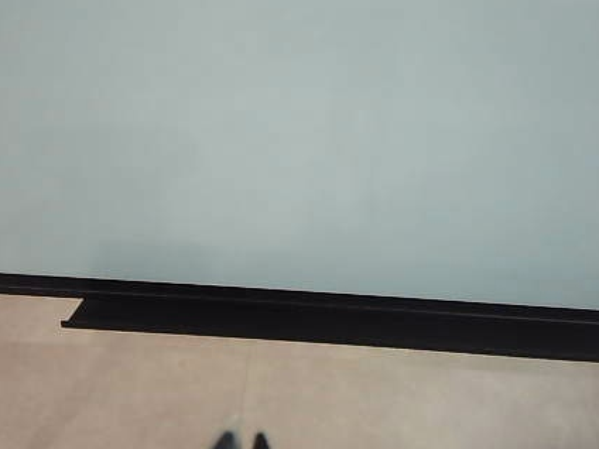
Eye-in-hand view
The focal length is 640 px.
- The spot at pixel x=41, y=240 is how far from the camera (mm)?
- 612 mm
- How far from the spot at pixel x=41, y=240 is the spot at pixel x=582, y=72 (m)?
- 0.495 m
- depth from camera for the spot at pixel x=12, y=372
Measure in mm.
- 528 mm
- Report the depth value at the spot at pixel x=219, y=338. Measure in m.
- 0.563 m
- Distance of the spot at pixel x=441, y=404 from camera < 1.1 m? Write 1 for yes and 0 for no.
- 1
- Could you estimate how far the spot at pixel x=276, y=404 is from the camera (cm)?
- 50.9 cm
